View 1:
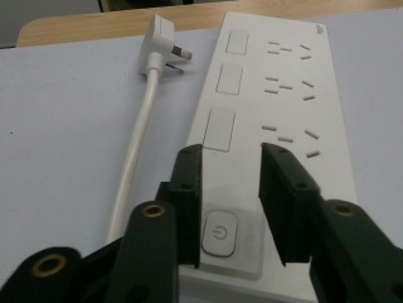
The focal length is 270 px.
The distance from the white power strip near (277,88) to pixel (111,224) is 125 millimeters.
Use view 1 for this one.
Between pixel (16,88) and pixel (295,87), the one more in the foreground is pixel (295,87).
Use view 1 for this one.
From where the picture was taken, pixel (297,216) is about 72 millimeters away.
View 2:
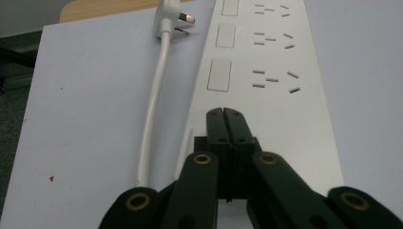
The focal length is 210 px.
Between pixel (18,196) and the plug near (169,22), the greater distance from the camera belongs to the plug near (169,22).
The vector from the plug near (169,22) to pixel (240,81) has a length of 91 millimeters.
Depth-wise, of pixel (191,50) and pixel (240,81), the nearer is pixel (240,81).
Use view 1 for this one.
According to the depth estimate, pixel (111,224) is 127 millimeters from the camera.
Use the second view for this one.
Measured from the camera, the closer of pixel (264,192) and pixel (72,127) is pixel (264,192).
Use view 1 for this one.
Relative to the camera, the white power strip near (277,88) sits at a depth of 172 millimeters.
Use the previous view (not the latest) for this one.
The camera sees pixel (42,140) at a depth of 172 millimeters.
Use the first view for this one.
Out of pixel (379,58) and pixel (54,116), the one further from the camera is pixel (379,58).
